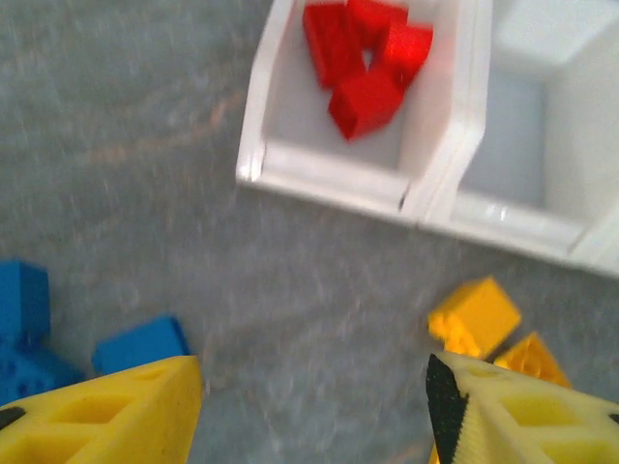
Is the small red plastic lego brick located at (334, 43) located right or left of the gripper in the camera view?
Right

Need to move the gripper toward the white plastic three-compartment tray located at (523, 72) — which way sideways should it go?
Right

